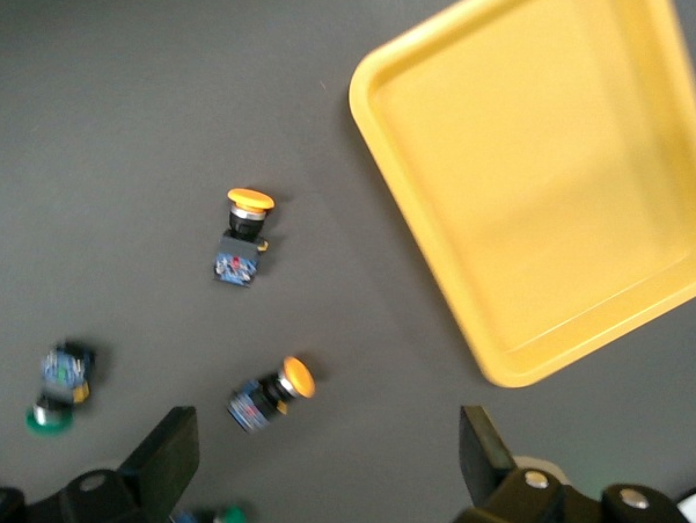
Q: What's the distance to the yellow tray located at 544,191 from the camera position?
[A] 16.1 inches
[B] 3.8 inches
[C] 33.2 inches
[D] 7.8 inches
A: [A] 16.1 inches
Q: Tell me the distance between the camera and the yellow buttons located at 242,239.
[A] 28.5 inches
[B] 7.7 inches
[C] 14.8 inches
[D] 4.0 inches
A: [C] 14.8 inches
Q: Depth estimate for point 242,281, please.
[A] 24.9 inches
[B] 15.2 inches
[C] 5.7 inches
[D] 9.3 inches
A: [B] 15.2 inches
Q: In this picture, how far from the camera is point 579,339?
[A] 9.1 inches
[B] 31.0 inches
[C] 4.9 inches
[D] 16.8 inches
A: [D] 16.8 inches
